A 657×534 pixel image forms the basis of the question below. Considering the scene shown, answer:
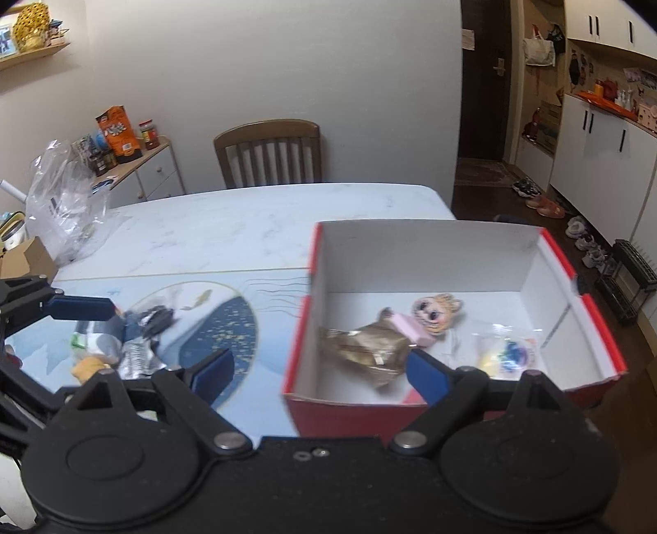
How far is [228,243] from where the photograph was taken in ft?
1.687

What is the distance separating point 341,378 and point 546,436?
263 millimetres

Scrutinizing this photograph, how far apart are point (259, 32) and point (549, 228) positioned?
7.116 ft

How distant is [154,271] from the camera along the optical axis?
476mm

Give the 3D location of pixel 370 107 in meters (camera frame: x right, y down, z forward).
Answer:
(0.197, -0.694, 1.079)

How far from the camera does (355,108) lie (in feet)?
3.566

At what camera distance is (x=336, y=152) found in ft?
4.009

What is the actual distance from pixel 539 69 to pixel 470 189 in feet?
4.823

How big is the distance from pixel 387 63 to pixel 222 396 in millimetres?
1216

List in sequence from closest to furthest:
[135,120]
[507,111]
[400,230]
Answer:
[400,230], [135,120], [507,111]

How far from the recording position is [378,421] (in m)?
0.190

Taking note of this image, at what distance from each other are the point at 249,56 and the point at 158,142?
0.564m

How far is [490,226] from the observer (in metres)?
0.307

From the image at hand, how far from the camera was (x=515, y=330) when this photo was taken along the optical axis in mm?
277

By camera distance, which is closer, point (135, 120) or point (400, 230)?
point (400, 230)

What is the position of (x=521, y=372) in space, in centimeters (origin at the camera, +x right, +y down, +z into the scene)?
(18.5, 8.5, 23.0)

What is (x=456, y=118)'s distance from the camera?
3.494ft

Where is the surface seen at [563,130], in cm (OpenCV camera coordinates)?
(181.8, -112.6, 154.4)

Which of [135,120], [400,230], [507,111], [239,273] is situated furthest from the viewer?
[507,111]

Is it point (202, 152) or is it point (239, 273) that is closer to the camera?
point (239, 273)

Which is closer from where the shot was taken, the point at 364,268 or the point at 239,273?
the point at 364,268

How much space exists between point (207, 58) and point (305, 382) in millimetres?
1293

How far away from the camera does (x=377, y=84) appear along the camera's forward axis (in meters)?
1.010
